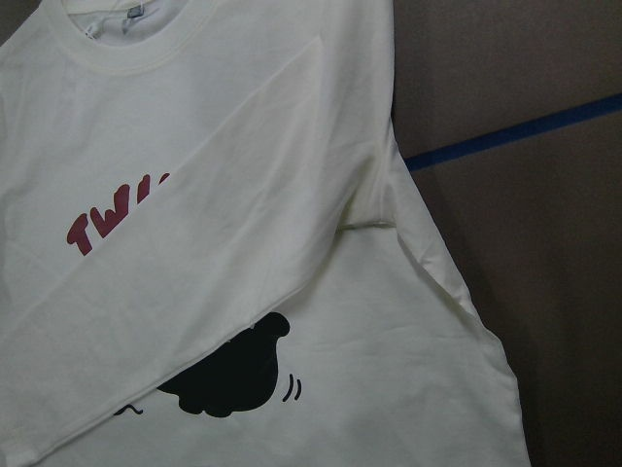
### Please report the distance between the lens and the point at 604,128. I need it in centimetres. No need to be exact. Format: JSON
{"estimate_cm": 28}

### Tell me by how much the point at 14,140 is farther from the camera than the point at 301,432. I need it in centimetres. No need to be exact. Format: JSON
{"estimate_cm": 10}

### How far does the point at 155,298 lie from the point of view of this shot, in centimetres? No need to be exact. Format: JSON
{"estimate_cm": 38}

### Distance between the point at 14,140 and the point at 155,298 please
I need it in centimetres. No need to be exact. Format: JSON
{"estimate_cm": 22}

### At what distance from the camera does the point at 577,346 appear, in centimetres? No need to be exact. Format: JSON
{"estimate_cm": 28}

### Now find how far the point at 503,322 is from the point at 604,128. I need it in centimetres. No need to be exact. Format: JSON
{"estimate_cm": 14}

